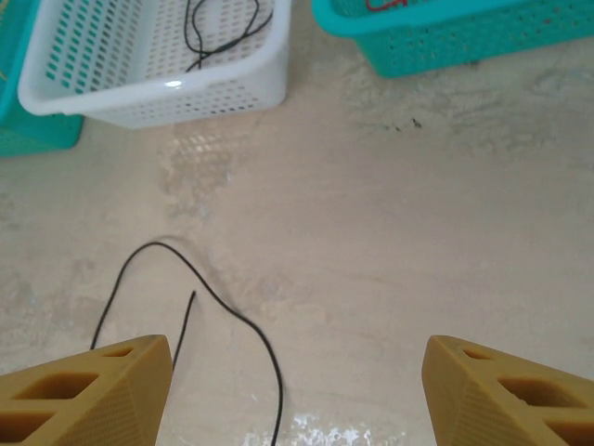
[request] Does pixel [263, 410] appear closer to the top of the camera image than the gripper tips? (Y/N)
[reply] N
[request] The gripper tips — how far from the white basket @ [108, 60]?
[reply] 43.6 centimetres
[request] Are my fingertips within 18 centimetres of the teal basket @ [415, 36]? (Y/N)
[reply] N
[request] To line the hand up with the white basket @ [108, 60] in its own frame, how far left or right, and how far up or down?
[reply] left 21.6 centimetres, then up 4.9 centimetres
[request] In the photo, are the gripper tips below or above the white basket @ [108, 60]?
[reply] below
